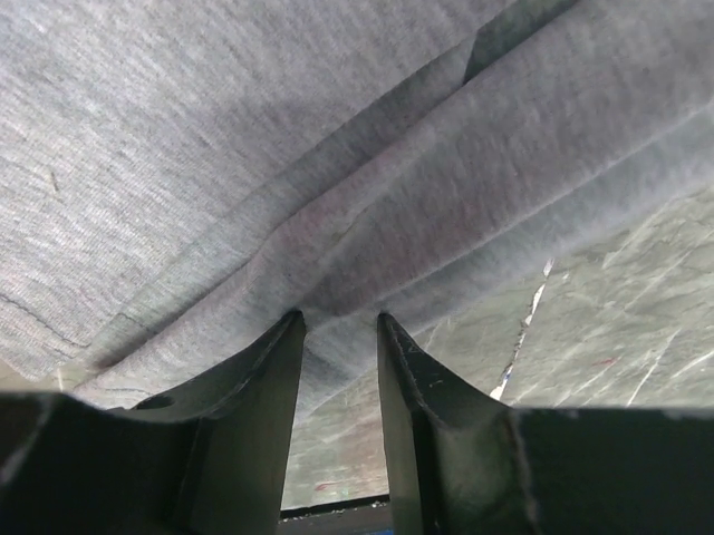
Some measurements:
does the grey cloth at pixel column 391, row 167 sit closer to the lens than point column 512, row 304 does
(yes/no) yes
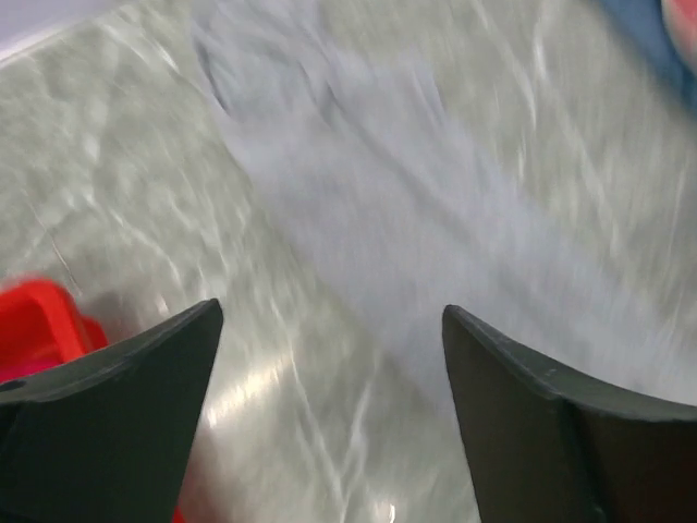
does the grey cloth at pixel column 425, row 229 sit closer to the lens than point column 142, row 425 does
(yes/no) no
